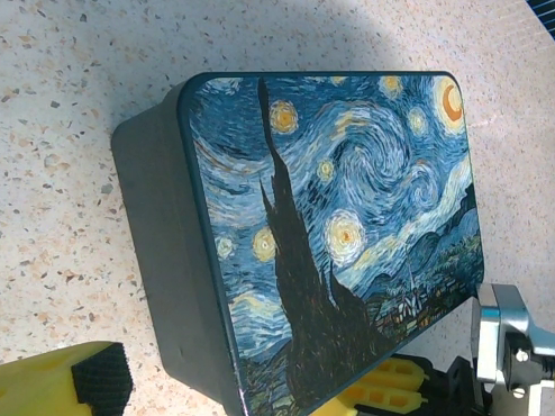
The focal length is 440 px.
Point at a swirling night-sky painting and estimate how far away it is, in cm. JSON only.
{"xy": [370, 150], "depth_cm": 19.4}
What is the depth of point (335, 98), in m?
0.18
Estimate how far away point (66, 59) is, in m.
0.18
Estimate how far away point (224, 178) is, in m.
0.14
